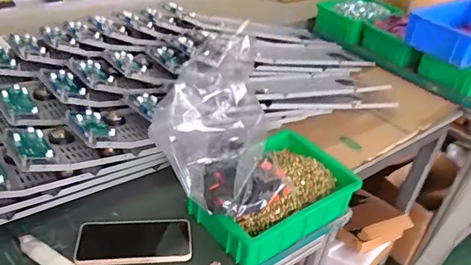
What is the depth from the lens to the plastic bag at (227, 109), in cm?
54.5
